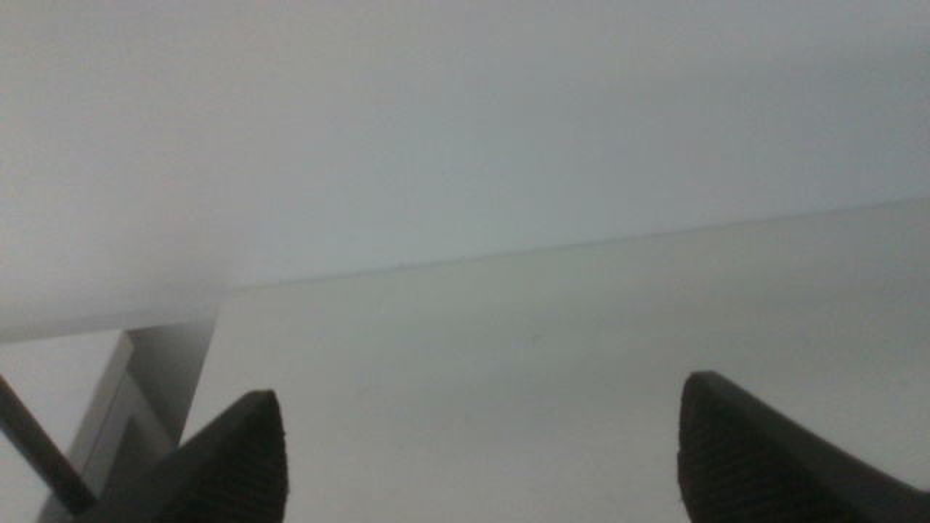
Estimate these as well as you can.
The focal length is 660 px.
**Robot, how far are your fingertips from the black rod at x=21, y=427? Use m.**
0.435 m

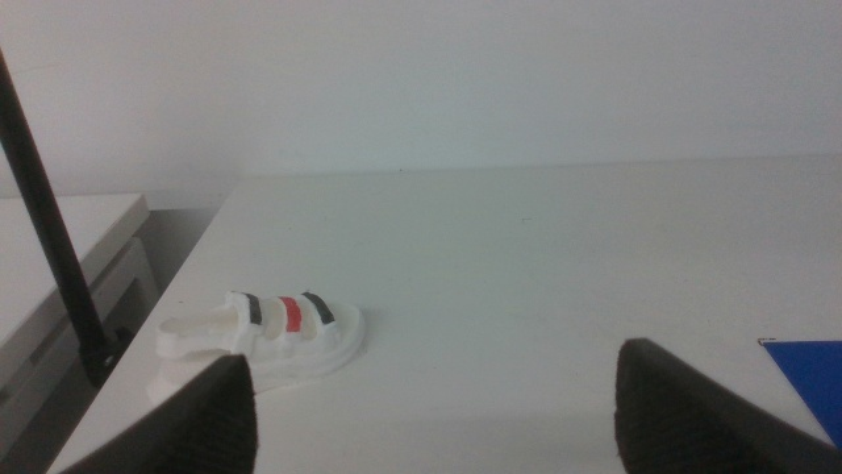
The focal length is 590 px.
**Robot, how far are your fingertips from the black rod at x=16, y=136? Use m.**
0.406 m

